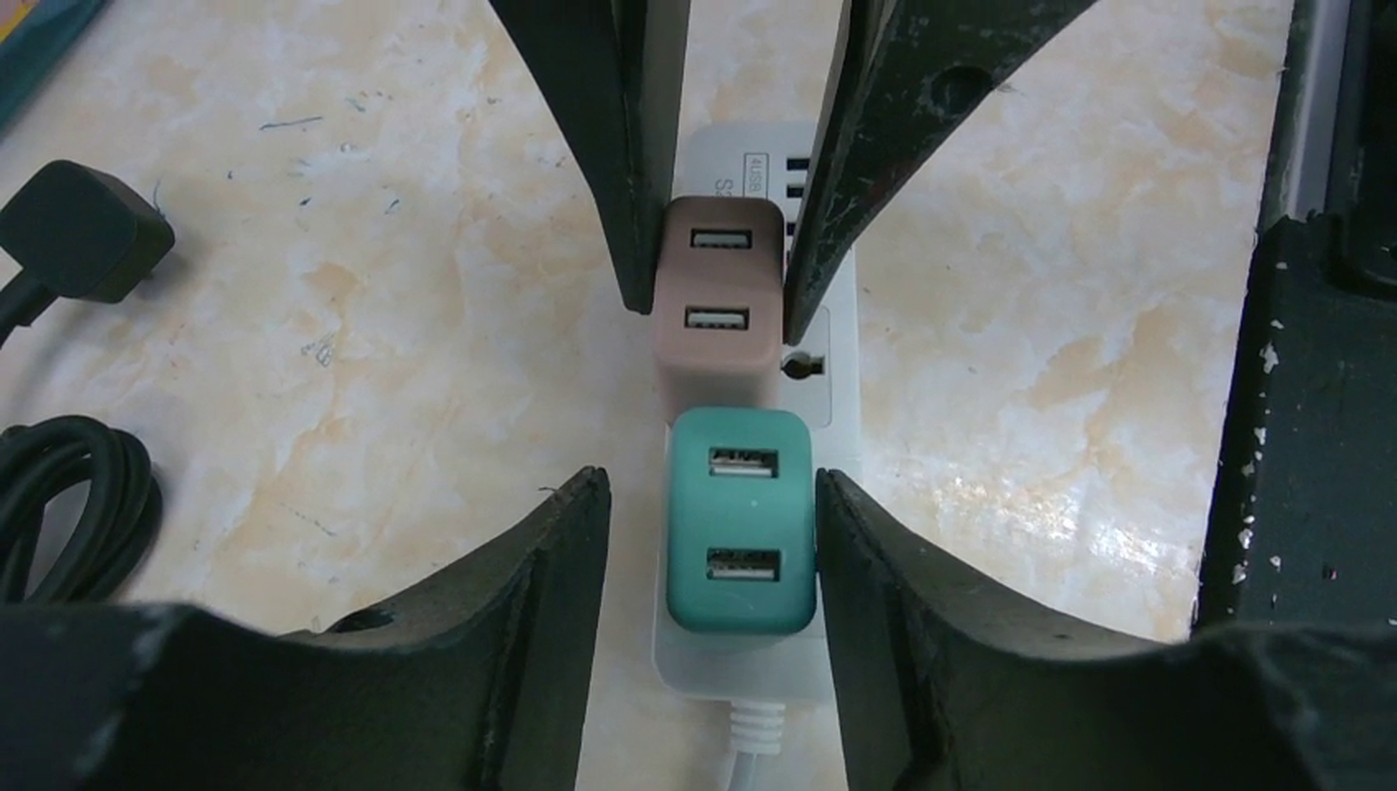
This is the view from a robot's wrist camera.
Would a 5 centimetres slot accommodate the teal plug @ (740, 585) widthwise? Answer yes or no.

Yes.

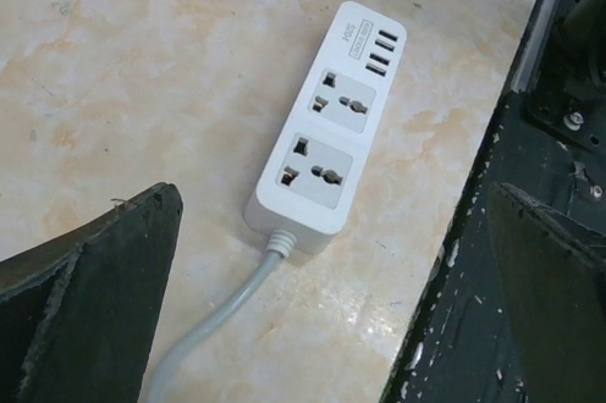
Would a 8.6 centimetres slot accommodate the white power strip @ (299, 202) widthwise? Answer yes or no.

Yes.

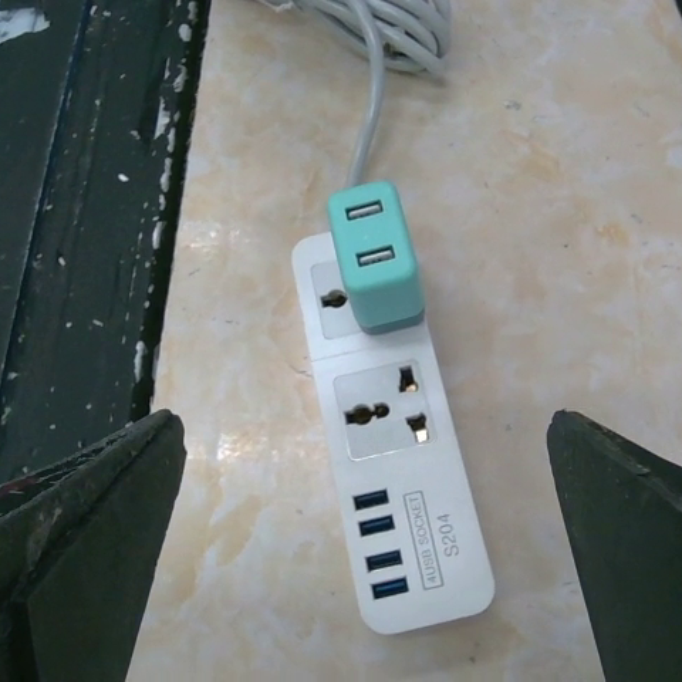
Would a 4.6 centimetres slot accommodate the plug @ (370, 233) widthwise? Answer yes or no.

Yes.

